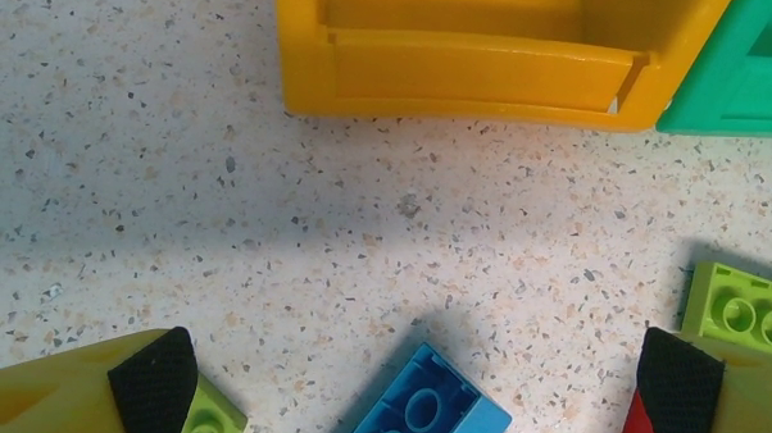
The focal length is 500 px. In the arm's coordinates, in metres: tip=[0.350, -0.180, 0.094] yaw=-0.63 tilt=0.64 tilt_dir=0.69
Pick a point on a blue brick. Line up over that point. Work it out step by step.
Blue brick: at (411, 432)
Where the gripper would land: (375, 305)
Gap right in the image ≈ 0.009 m
Gap up in the image ≈ -0.037 m
Image right, in the arm's axes = (cos(yaw), sin(yaw)) = (cos(-0.63), sin(-0.63)) = (0.808, -0.589)
Image up, in the arm's axes = (-sin(yaw), cos(yaw)) = (0.589, 0.808)
Move = gap right × image right + gap up × image up = 0.009 × (0.808, -0.589) + (-0.037) × (0.589, 0.808) = (-0.015, -0.035) m
Target = tip + move = (0.350, -0.180) + (-0.015, -0.035) = (0.335, -0.215) m
Length of the move = √((-0.015)² + (-0.035)²) = 0.038 m
Lined up before the move (within 0.02 m)? 0.038 ≥ 0.02, so no
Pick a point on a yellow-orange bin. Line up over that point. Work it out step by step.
Yellow-orange bin: at (475, 78)
Where the gripper would land: (375, 305)
Gap right in the image ≈ 0.025 m
Gap up in the image ≈ 0.070 m
Image right, in the arm's axes = (cos(yaw), sin(yaw)) = (cos(-0.63), sin(-0.63)) = (0.808, -0.589)
Image up, in the arm's axes = (-sin(yaw), cos(yaw)) = (0.589, 0.808)
Move = gap right × image right + gap up × image up = 0.025 × (0.808, -0.589) + 0.070 × (0.589, 0.808) = (0.061, 0.042) m
Target = tip + move = (0.350, -0.180) + (0.061, 0.042) = (0.411, -0.138) m
Length of the move = √(0.061² + 0.042²) = 0.074 m
Lined up before the move (within 0.02 m)? 0.074 ≥ 0.02, so no
